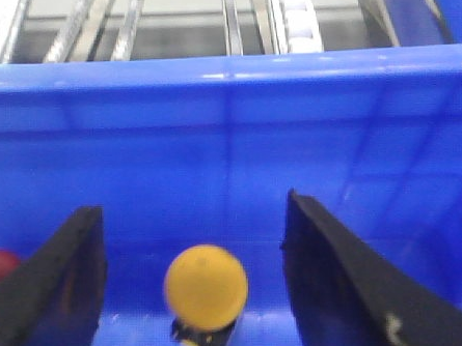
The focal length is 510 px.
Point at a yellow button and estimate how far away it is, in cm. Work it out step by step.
Position in the image: (206, 287)
Edges: (176, 257), (236, 317)
Apparent size = √((236 − 176)² + (317 − 257)²) = 85 px
Actual size ≈ 3.8 cm
Distance from the camera = focal length × actual size ÷ apparent size = 510 × 3.8 ÷ 85 = 22.8 cm
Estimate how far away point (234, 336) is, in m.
0.297
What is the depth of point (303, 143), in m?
0.243
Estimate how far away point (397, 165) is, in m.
0.259
